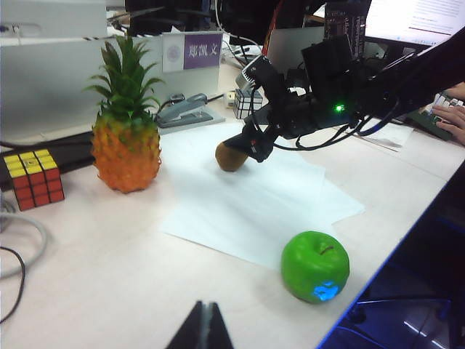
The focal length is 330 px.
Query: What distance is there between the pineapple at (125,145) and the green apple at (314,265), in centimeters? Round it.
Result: Looks like 30 centimeters.
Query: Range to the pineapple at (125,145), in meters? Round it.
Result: 0.47 meters.
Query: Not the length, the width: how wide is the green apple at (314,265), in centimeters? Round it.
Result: 8 centimeters, roughly.
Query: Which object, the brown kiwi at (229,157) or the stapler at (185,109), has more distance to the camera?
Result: The stapler, I'd say.
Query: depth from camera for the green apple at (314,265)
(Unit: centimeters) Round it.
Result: Roughly 36 centimeters.
